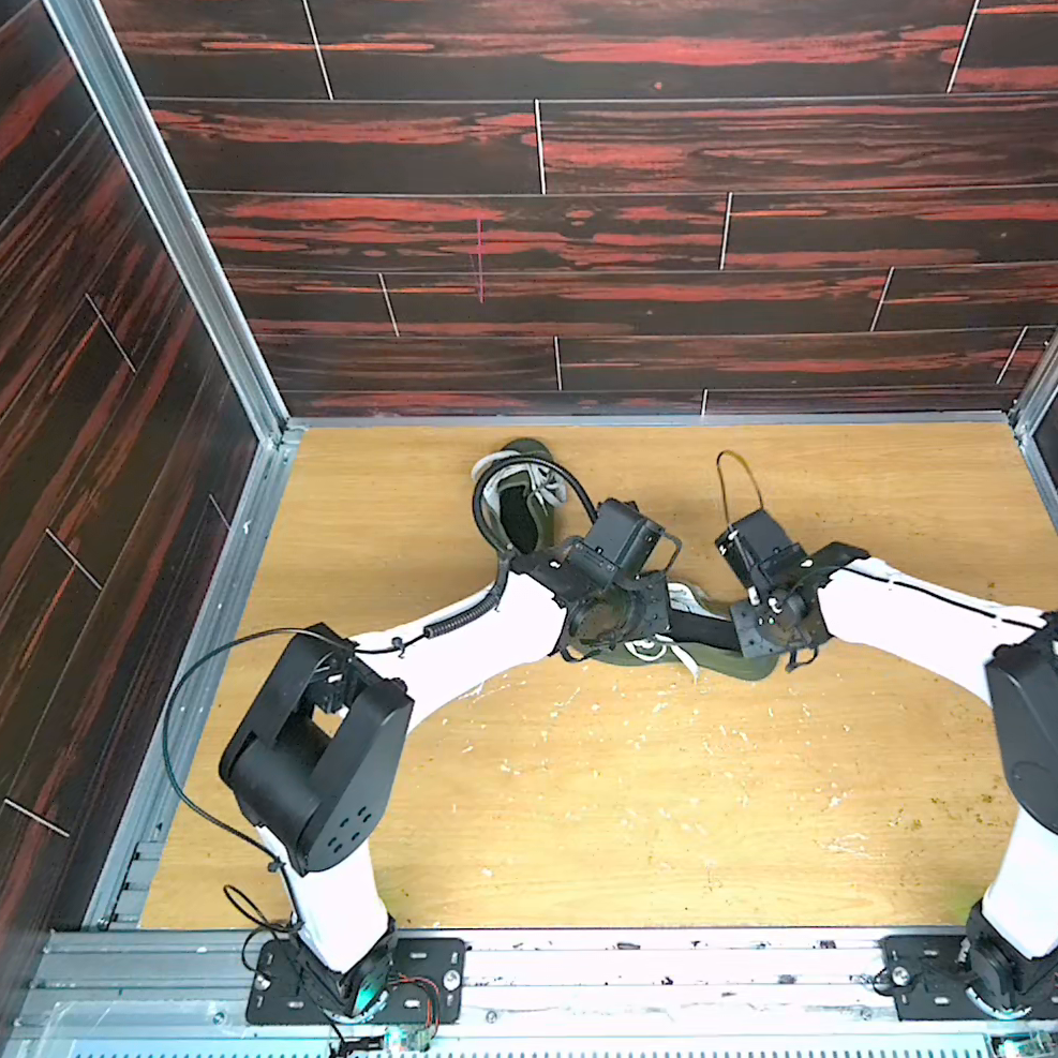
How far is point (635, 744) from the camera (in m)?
0.902
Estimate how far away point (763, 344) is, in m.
1.131
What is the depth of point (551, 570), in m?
0.667
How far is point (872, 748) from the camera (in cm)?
90.1
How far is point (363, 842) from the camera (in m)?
0.511
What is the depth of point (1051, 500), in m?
1.186
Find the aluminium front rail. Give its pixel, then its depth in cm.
(821, 980), 76.5 cm
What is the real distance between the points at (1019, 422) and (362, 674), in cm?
112.0
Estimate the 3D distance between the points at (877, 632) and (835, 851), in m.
0.342
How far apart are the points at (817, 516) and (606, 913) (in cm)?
58.6
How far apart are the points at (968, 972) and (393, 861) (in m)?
0.573
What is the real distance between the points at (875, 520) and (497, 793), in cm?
62.1
